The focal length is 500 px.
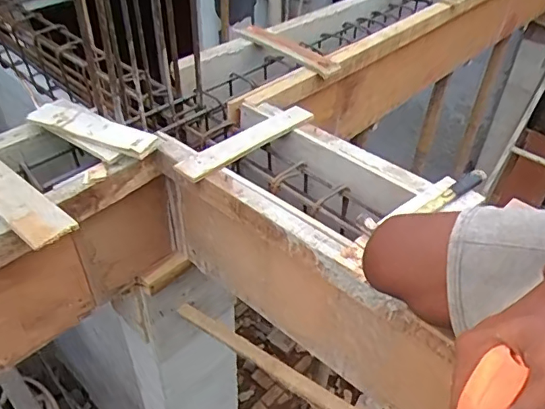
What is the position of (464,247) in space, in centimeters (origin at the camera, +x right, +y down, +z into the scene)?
(21.7, 4.9, 56.4)

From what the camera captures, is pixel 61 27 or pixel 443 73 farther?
pixel 443 73

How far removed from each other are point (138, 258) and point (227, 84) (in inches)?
19.43

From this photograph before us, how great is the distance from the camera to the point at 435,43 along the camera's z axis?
1730 mm

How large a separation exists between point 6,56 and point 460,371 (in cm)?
155.4

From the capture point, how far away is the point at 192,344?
146.9 centimetres

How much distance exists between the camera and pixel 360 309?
2.787ft

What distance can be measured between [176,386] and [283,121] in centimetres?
97.1

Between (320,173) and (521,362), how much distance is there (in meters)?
0.68

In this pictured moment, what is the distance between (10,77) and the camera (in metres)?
1.59

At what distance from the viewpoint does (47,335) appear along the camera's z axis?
99.7 cm

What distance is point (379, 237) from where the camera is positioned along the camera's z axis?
0.64 m

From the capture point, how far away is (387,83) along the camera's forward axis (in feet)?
5.29

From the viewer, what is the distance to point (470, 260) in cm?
55.8

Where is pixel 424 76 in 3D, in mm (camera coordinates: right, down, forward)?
(548, -459, 1792)

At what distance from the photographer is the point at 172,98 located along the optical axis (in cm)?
116.5

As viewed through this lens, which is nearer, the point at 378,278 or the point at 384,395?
the point at 378,278

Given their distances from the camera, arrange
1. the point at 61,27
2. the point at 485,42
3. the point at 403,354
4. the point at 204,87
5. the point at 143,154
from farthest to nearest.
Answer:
the point at 485,42
the point at 61,27
the point at 204,87
the point at 143,154
the point at 403,354

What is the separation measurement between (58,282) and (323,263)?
0.52 meters

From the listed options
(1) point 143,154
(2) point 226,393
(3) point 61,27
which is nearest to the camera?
(1) point 143,154

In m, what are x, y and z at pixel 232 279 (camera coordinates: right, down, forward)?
(-0.089, 0.166, 1.105)

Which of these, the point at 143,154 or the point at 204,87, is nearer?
the point at 143,154

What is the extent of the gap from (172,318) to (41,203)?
575 mm
